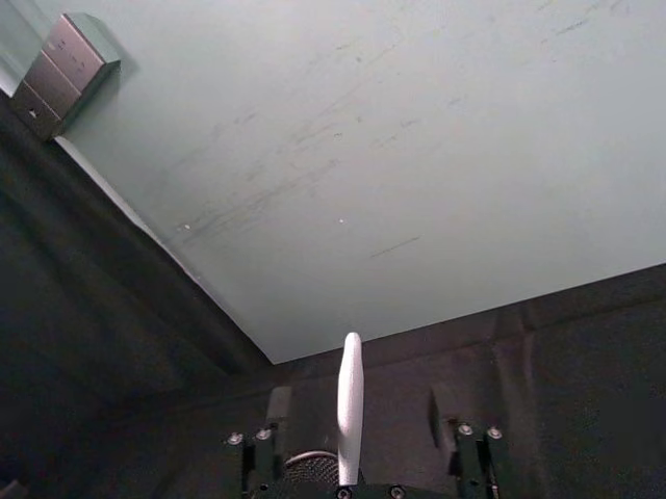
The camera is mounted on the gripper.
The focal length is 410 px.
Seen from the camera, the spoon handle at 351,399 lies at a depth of 161 millimeters.
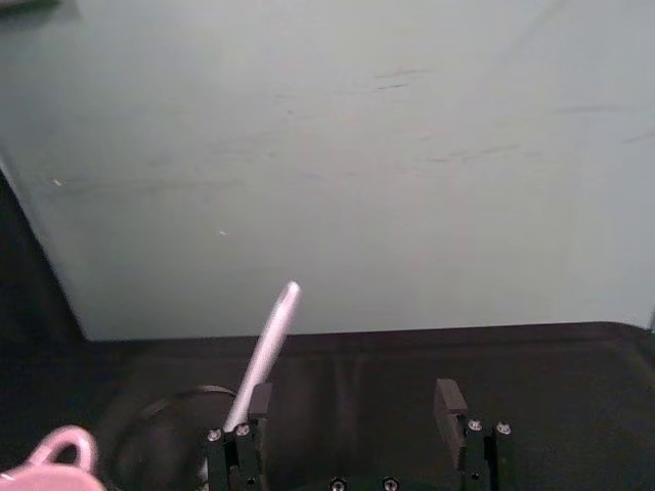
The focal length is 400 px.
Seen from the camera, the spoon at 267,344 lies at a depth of 241 millimeters.
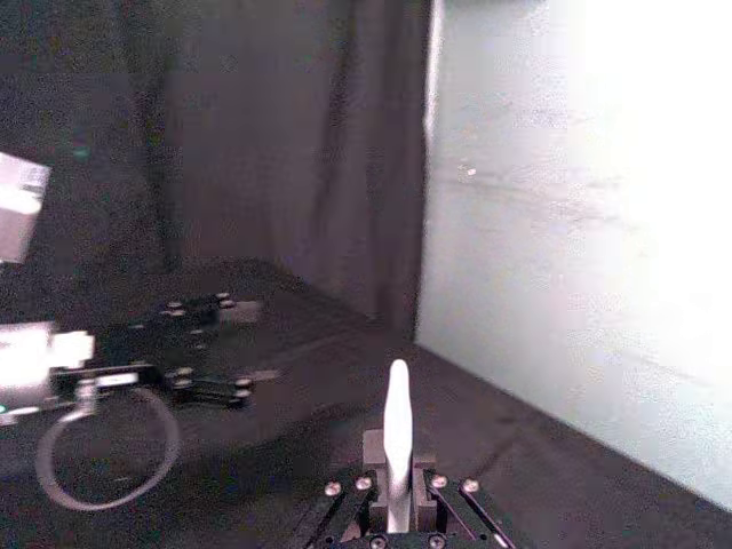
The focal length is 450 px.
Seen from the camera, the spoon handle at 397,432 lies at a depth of 145 millimeters.
